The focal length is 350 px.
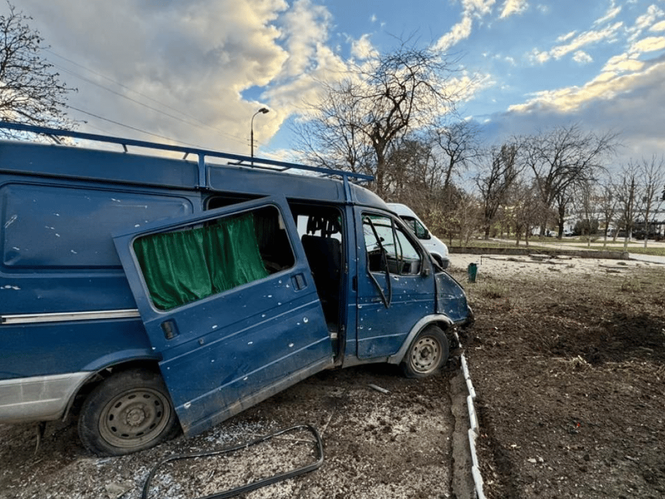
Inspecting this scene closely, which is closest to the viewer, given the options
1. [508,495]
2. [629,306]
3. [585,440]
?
[508,495]

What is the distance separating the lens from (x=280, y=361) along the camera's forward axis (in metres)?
3.27

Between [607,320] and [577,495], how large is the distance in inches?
221

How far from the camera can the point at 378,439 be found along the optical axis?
312 cm

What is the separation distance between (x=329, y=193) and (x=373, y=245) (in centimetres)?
115

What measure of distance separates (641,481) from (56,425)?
16.2 feet

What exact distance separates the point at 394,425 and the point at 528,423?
126cm

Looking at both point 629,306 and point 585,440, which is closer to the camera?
point 585,440

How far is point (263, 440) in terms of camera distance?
313 cm

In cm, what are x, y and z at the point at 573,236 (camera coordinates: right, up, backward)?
(4412, 237, -6011)

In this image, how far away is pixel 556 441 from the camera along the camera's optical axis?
2.89 metres

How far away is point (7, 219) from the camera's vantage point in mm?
2630

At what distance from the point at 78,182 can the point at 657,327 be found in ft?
28.5

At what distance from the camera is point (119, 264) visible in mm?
2848

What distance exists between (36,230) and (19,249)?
16 centimetres

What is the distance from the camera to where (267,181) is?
11.2 feet

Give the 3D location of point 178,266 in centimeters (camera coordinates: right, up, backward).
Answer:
(-125, -14, -302)

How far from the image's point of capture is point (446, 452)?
2.90 meters

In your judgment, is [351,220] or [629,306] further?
[629,306]

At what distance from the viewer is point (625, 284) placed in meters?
10.1

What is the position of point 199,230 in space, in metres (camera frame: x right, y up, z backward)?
(-1.13, 0.17, -3.13)

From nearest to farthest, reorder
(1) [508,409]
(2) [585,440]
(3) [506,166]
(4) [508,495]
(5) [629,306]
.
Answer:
(4) [508,495]
(2) [585,440]
(1) [508,409]
(5) [629,306]
(3) [506,166]
